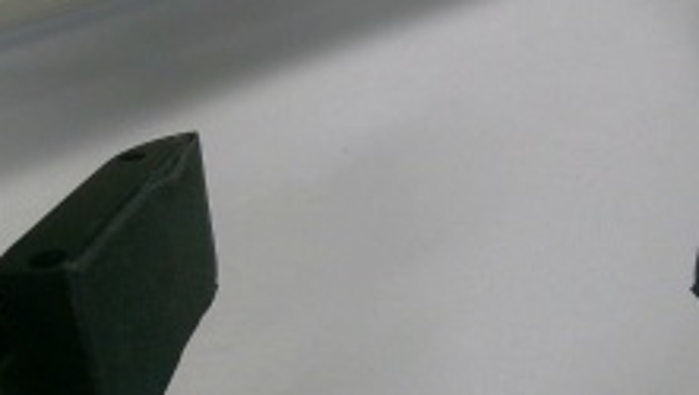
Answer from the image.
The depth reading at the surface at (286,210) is 203 mm.
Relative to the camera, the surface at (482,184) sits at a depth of 218 mm.
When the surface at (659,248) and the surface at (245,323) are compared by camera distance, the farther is the surface at (659,248).
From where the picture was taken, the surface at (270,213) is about 202 mm away.
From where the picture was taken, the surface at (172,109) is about 211 mm away.
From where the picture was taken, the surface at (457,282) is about 202 mm away.
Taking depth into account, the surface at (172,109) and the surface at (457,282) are 100 mm apart.
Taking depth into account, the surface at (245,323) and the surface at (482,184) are 86 mm apart.
